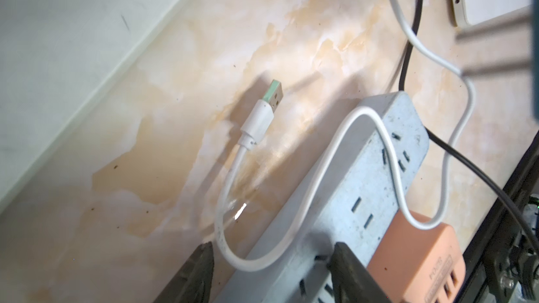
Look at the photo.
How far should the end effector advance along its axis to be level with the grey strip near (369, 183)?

23 mm

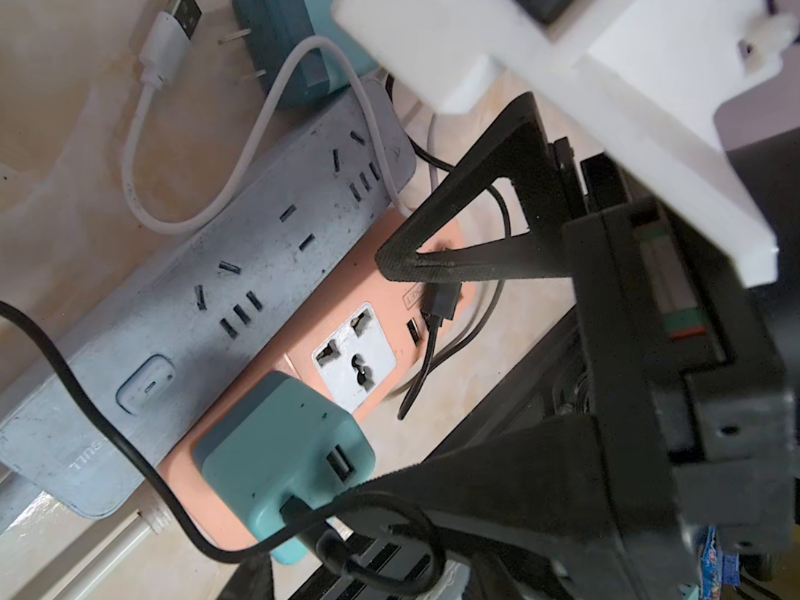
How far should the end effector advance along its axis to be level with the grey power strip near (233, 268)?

92 mm

